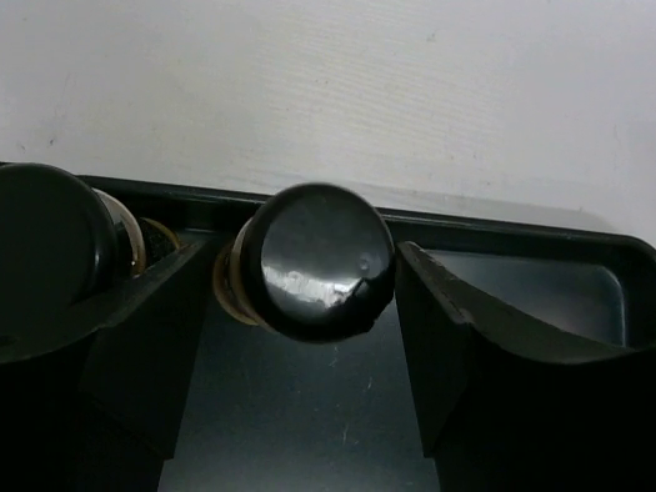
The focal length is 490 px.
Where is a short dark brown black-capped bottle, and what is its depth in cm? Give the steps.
Location: (314, 262)
Edges: (312, 184), (312, 342)
Span in the image = 342 - 184 = 158 px
Physical span ~ 3.9 cm
Depth = focal length * physical span / span in the image = 490 * 3.9 / 158 = 12.1 cm
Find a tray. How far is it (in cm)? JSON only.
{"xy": [601, 291], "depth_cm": 27.9}
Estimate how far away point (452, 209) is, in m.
0.26
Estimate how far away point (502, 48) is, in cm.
28.2
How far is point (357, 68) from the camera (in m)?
0.25
